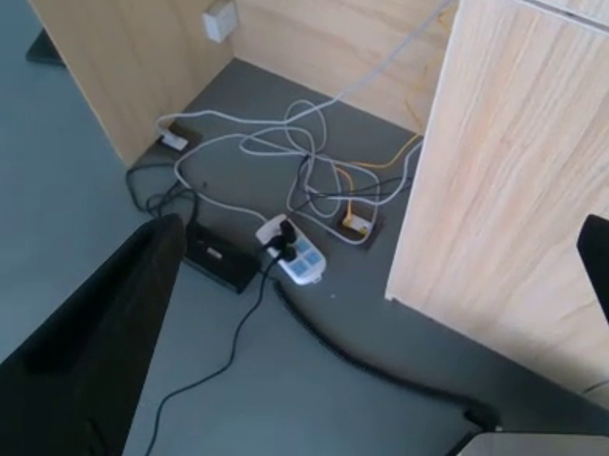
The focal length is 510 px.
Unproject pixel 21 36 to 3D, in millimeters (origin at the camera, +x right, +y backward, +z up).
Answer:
(-720, -1404, 489)

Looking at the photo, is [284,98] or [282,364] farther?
[284,98]

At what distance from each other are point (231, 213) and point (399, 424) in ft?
1.778

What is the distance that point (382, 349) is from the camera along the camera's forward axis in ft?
3.141

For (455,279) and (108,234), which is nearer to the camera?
(455,279)

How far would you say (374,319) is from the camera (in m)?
0.987

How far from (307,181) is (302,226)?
0.113m

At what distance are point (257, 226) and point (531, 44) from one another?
2.412 ft

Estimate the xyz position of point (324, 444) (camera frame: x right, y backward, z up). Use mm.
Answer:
(36, -877, -374)

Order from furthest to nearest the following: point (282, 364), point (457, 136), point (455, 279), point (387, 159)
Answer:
1. point (387, 159)
2. point (282, 364)
3. point (455, 279)
4. point (457, 136)

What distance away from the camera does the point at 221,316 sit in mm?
1001

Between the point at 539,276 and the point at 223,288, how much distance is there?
596mm

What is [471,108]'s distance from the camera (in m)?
0.524

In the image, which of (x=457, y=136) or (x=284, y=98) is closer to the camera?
(x=457, y=136)

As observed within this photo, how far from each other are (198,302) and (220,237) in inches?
5.65

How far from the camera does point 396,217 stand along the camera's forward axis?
1.104 m

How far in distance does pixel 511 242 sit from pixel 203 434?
0.608 meters

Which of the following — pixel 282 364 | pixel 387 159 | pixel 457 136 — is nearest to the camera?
pixel 457 136

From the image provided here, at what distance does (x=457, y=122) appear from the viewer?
549 mm

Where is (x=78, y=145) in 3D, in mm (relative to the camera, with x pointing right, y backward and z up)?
(-507, -1223, 186)

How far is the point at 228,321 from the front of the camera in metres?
0.997

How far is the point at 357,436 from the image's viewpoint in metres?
0.882

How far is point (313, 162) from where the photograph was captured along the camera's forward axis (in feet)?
3.832
